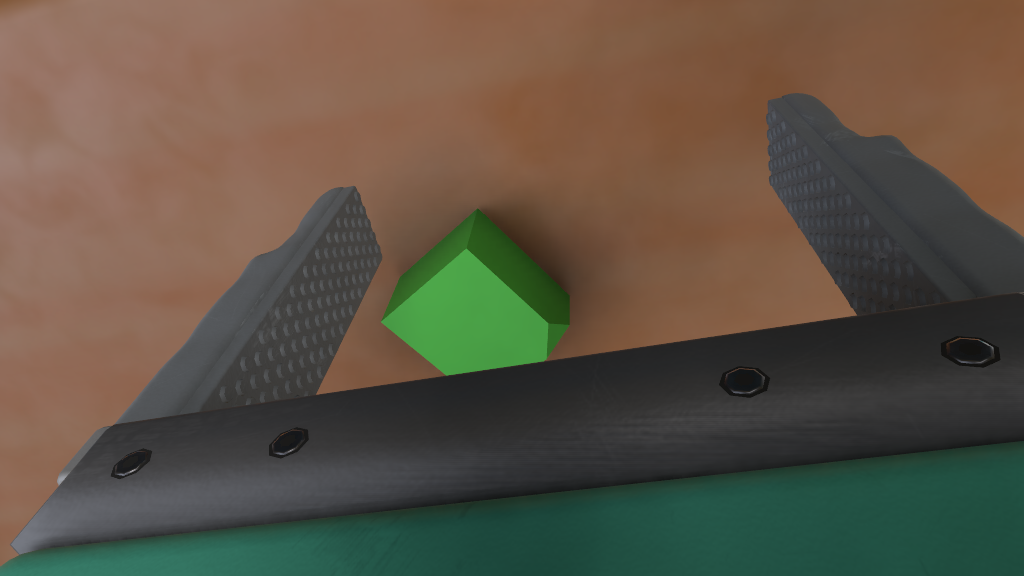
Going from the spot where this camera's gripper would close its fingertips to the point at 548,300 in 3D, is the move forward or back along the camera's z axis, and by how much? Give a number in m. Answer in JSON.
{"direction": "forward", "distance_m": 0.081}

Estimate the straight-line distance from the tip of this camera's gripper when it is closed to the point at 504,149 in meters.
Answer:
0.075

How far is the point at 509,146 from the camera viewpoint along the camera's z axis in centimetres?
25.2

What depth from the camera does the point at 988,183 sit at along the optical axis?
0.805 feet

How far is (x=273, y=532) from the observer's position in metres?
0.064

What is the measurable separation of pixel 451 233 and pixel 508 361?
0.056 metres

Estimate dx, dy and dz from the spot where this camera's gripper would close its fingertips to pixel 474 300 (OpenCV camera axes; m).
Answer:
(-0.027, 0.033, 0.066)

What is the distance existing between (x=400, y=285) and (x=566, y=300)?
0.226 ft

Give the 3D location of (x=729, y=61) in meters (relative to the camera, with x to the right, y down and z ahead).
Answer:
(0.075, -0.078, 0.230)

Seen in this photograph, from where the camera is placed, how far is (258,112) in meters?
0.252

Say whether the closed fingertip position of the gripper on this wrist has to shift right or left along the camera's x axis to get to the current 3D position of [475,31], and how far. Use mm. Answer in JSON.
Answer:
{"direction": "left", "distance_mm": 25}

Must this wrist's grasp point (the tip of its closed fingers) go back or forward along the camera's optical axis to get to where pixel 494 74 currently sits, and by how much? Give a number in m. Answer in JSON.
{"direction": "forward", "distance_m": 0.055}

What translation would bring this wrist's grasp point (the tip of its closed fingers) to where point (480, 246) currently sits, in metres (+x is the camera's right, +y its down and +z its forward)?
(-0.024, 0.013, 0.064)

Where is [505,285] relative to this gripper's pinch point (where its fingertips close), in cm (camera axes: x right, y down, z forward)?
(-1.5, 2.7, 6.1)

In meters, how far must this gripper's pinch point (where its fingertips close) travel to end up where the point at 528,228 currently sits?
0.086

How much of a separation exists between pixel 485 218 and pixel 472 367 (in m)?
0.060

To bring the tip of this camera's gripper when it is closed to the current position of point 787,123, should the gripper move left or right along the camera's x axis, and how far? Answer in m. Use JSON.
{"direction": "right", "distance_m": 0.050}

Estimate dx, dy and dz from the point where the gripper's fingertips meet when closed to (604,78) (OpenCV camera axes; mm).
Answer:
(20, -46, 53)

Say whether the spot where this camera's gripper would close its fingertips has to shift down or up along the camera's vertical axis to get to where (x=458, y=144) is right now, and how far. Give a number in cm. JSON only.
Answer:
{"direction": "up", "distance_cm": 2.6}

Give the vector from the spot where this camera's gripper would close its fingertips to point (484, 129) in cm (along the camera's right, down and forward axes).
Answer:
(-2.3, -3.1, 6.6)
